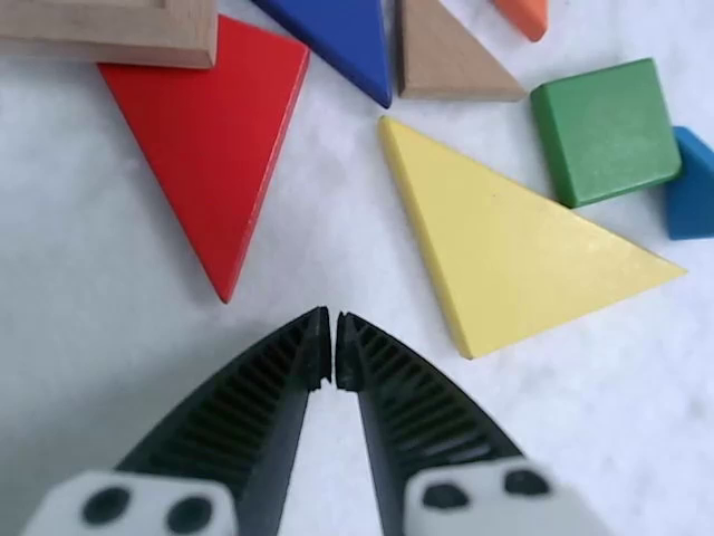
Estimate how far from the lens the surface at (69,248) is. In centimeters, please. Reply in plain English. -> The camera sees the surface at (69,248) at a depth of 14.5 centimeters.
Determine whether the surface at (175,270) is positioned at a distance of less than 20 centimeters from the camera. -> Yes.
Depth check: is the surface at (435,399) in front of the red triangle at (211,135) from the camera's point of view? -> Yes.
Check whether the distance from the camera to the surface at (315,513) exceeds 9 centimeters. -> Yes.
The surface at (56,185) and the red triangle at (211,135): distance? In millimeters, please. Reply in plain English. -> The direct distance between the surface at (56,185) and the red triangle at (211,135) works out to 47 millimeters.
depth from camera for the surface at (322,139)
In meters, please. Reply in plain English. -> The surface at (322,139) is at a depth of 0.156 meters.
